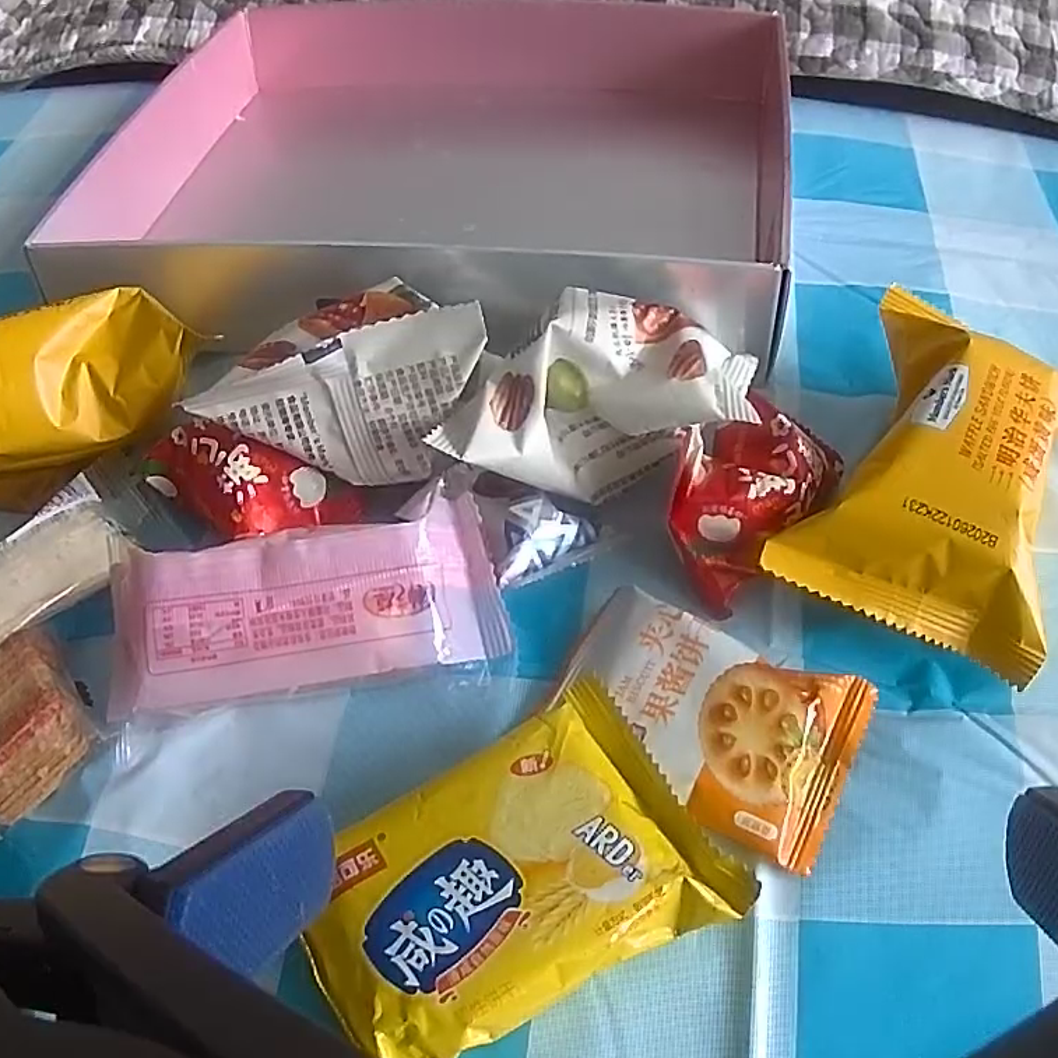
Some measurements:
the pink packet at (316, 605) grasp width = 3.6 cm.
the pink-lined box or the yellow cake packet at (52, 385) farther away = The pink-lined box.
